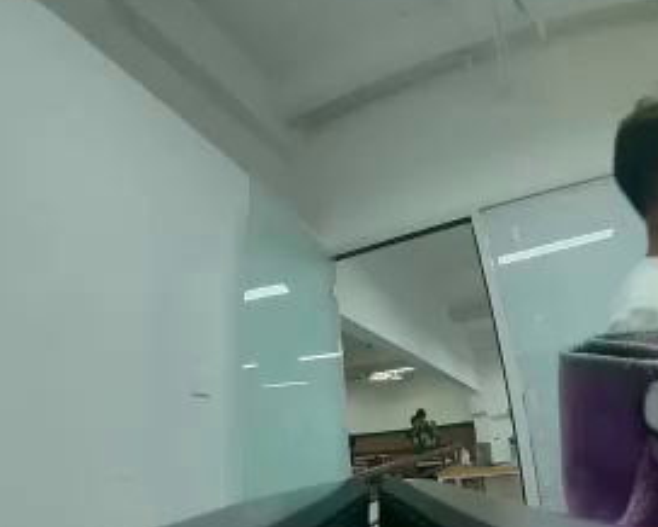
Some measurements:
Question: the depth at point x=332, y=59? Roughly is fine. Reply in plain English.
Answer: Somewhere near 7 feet.

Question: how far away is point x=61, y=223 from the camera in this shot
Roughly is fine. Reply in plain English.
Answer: 3 feet.

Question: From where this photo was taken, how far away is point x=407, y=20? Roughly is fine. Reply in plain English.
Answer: 6 feet or so.

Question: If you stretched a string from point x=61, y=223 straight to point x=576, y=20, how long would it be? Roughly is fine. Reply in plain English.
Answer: Best guess: 8 feet.

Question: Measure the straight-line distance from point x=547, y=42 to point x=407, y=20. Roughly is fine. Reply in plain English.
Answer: Roughly 3 feet.

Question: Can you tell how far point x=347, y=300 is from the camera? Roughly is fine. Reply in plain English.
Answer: The camera is 7 feet from point x=347, y=300.

